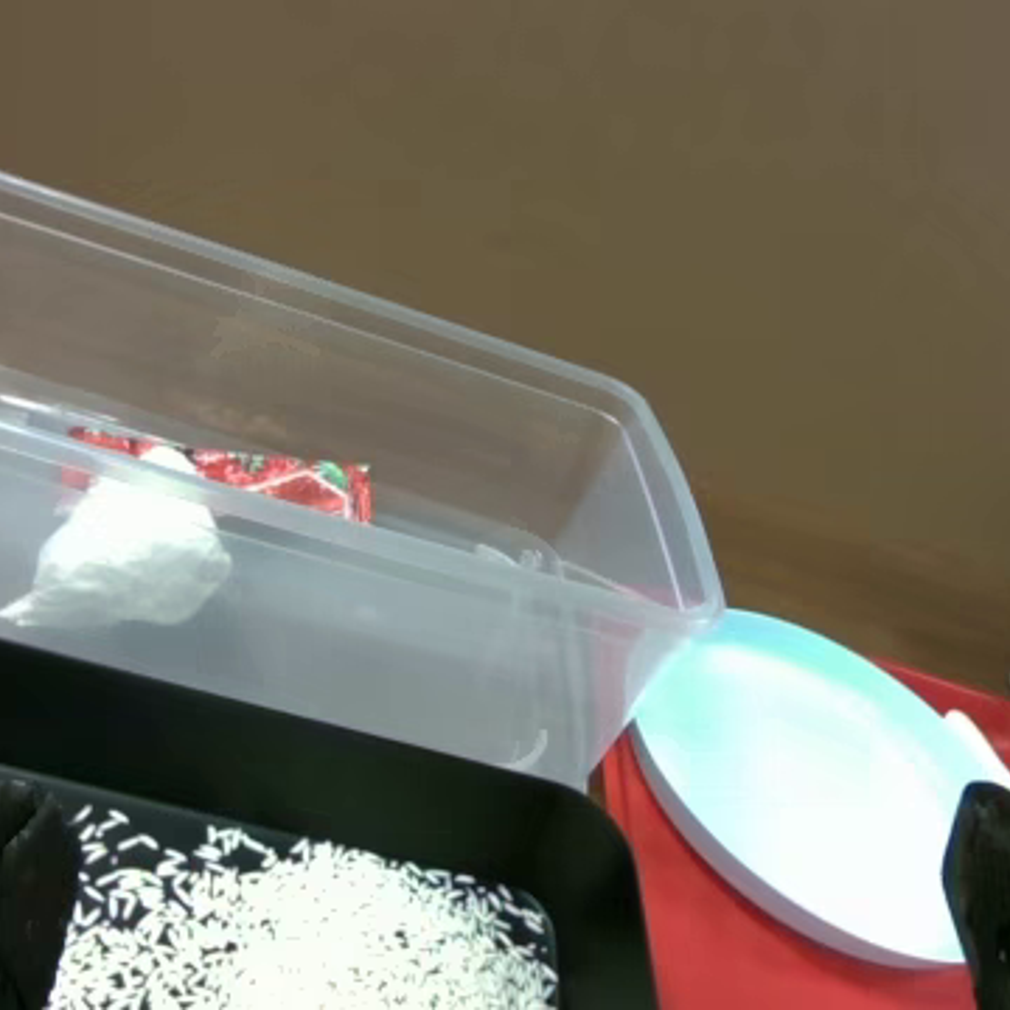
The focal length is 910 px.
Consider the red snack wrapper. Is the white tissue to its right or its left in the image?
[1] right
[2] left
2

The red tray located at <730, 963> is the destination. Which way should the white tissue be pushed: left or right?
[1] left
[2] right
2

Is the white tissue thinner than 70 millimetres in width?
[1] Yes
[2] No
1

